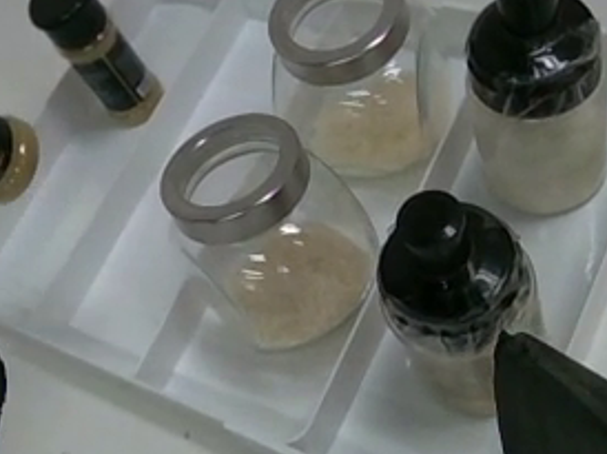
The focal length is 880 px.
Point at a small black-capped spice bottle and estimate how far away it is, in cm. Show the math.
Location: (67, 14)
Edge pixels: (75, 67), (118, 31)
Size in the image = √((118 - 75)² + (67 - 31)²) = 56 px
Real size ≈ 3.3 cm
Distance from the camera = focal length · real size / size in the image = 880 · 3.3 / 56 = 51.9 cm
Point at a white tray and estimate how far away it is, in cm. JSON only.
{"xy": [74, 269], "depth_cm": 52.6}
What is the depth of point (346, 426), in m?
0.439
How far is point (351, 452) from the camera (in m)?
0.432
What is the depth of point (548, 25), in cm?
36.3
